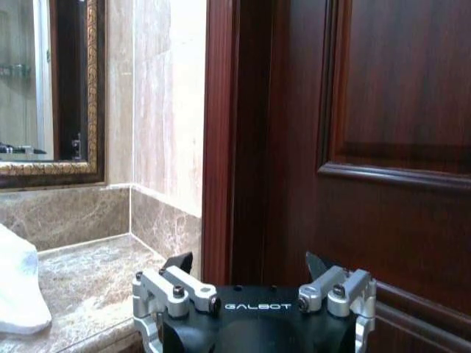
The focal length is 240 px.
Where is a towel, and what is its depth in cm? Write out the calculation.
Pixel: (19, 287)
Edge pixels: (25, 240), (25, 334)
Span in the image = 334 - 240 = 94 px
True span ≈ 15.6 cm
Depth = focal length × true span / span in the image = 240 × 15.6 / 94 = 39.8 cm
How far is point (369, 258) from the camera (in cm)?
40.4
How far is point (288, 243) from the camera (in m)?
0.51
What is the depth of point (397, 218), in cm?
37.4
